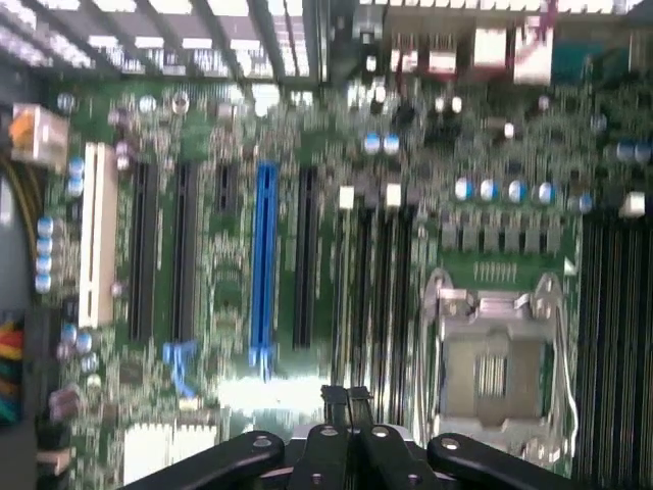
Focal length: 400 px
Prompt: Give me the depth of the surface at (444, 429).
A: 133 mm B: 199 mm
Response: B: 199 mm

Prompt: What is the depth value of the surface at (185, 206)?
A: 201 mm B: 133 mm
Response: A: 201 mm

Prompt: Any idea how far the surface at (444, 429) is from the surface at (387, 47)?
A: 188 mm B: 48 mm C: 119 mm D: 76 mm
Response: A: 188 mm

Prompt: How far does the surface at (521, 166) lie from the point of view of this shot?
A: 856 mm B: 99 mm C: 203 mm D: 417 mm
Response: C: 203 mm

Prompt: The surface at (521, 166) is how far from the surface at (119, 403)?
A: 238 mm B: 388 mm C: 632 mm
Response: A: 238 mm

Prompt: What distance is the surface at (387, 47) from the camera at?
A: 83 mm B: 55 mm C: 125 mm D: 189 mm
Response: D: 189 mm

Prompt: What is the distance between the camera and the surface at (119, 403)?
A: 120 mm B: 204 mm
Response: B: 204 mm

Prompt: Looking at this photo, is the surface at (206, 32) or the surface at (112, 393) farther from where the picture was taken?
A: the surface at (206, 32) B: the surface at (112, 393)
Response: B: the surface at (112, 393)

